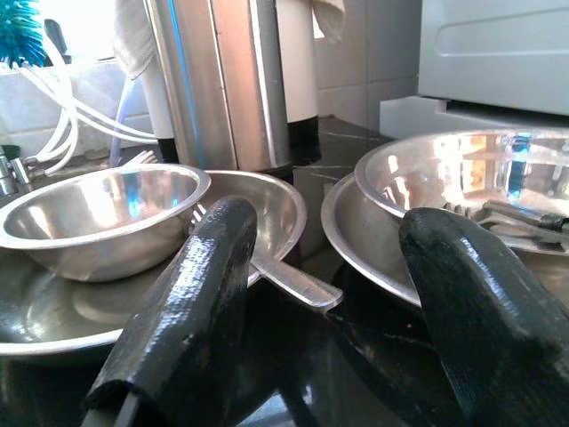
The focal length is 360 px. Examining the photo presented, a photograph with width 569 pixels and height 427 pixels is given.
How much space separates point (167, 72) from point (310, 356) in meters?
0.26

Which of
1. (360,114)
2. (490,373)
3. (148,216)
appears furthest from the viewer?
(360,114)

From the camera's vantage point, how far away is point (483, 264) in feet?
0.22

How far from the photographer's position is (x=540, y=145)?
19.4cm

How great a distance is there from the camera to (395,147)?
0.21m

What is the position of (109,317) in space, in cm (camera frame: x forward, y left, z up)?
(17.8, 8.6, -5.5)

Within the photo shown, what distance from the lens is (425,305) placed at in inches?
3.34

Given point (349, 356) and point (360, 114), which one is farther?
point (360, 114)

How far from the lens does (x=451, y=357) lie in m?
0.07

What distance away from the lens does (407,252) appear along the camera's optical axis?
0.305ft

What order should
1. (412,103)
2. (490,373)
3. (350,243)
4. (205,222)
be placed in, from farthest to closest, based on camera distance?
1. (412,103)
2. (350,243)
3. (205,222)
4. (490,373)

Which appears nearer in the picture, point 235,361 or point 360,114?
point 235,361

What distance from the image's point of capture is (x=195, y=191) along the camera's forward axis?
8.32 inches

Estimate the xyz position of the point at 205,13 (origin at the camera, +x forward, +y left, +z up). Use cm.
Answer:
(28.5, 6.1, 15.5)

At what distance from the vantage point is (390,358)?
14.2cm

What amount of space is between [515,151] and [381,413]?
0.16 m

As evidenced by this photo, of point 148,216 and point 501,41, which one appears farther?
point 501,41

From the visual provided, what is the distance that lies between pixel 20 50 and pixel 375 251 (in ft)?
1.35

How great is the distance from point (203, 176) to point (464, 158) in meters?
0.16

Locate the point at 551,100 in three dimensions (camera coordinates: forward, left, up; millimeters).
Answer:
(298, -229, 90)

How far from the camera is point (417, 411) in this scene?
0.12m

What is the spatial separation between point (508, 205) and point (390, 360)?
10.7 cm

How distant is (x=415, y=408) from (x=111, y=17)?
415mm
